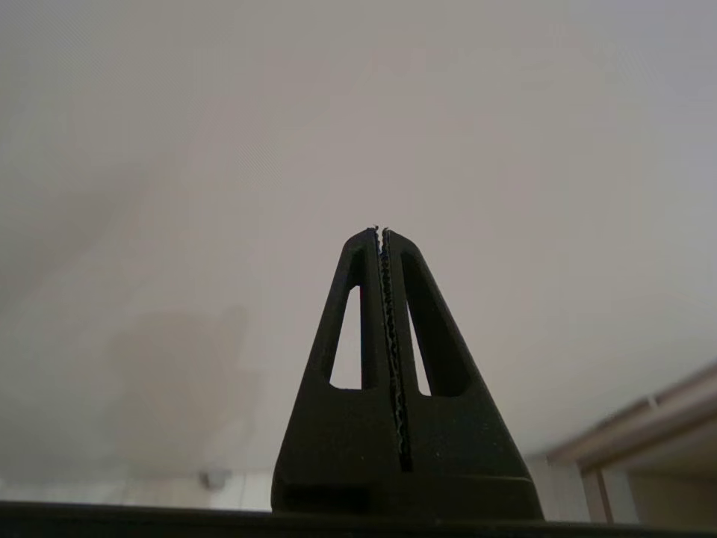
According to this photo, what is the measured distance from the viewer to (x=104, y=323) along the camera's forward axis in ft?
1.25

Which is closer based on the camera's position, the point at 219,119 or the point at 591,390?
the point at 219,119

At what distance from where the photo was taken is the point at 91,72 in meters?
0.21

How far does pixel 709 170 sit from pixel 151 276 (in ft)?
1.22

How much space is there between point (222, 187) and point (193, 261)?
0.08m

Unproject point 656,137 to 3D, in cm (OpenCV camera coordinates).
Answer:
(16.5, -7.4, 27.5)

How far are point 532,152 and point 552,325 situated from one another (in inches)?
9.71

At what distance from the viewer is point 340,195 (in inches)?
11.50

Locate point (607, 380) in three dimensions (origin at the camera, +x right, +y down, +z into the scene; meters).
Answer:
(0.315, 0.142, 0.624)

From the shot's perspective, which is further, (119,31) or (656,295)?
(656,295)

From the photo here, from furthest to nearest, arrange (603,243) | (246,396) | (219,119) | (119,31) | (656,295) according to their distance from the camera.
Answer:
(246,396) → (656,295) → (603,243) → (219,119) → (119,31)

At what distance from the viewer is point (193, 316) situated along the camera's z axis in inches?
15.24

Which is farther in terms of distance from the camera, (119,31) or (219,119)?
(219,119)

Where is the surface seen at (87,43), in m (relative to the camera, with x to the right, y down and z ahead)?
(-0.116, -0.096, 0.196)

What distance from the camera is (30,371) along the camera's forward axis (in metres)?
0.44

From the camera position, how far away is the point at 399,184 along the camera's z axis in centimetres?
28.8

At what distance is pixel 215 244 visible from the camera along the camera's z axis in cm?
31.6

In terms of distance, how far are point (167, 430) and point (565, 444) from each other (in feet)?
2.31

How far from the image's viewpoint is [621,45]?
225 millimetres

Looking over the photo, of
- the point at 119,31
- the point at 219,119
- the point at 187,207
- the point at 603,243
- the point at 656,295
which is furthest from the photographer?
the point at 656,295

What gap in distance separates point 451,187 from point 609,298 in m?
0.23

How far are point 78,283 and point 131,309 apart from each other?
47 mm

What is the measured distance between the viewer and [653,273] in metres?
0.40
